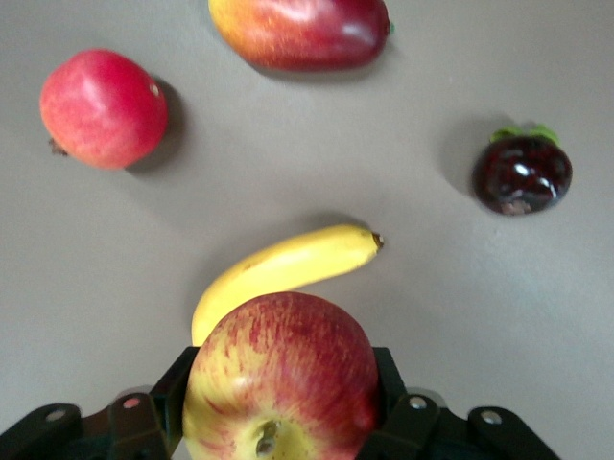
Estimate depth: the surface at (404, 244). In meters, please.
0.310 meters

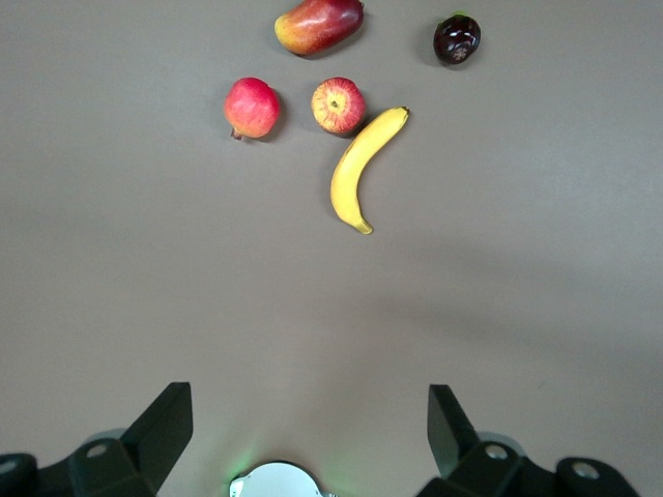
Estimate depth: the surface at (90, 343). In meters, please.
0.707 meters

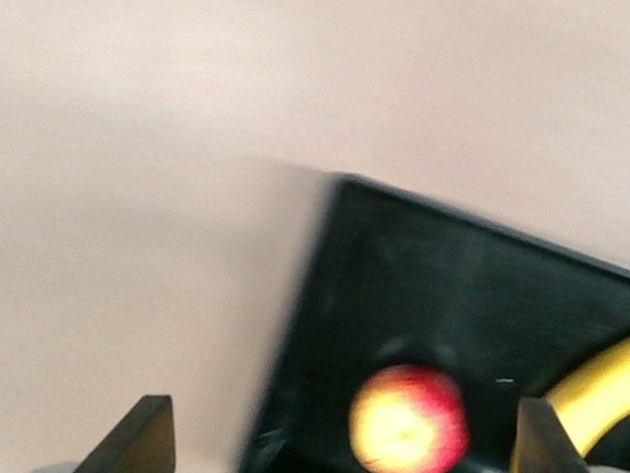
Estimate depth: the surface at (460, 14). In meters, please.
0.407 meters

